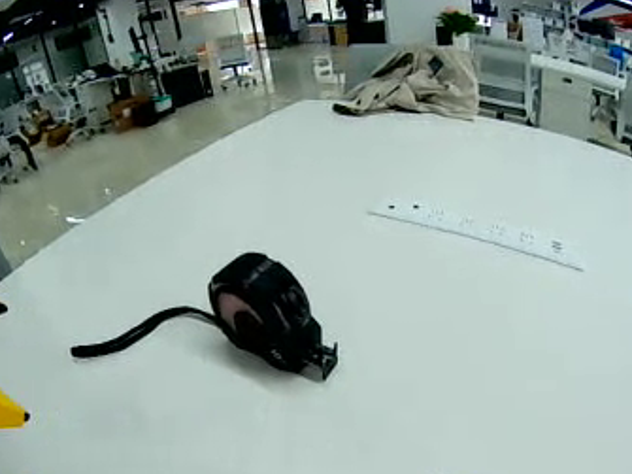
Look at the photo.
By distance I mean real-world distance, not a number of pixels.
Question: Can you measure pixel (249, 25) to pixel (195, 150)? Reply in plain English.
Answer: It's about 3.56 m.

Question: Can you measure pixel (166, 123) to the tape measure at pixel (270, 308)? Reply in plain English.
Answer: It's about 4.50 m.

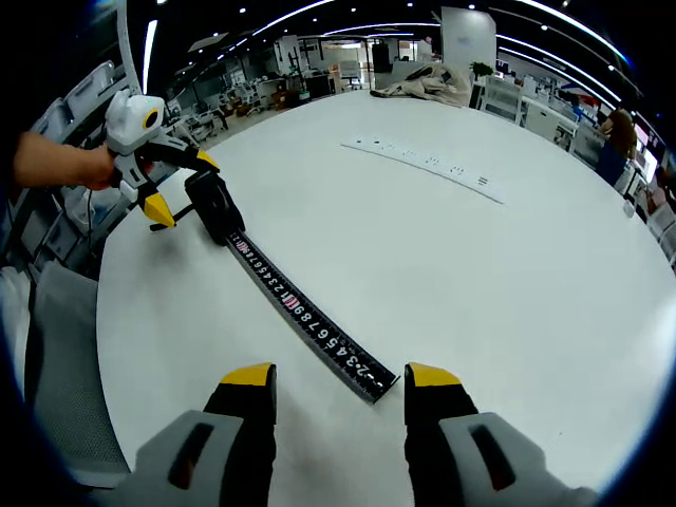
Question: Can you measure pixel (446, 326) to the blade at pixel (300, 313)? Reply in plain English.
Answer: It's about 0.12 m.

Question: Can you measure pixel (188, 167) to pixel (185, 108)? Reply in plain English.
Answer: It's about 5.88 m.

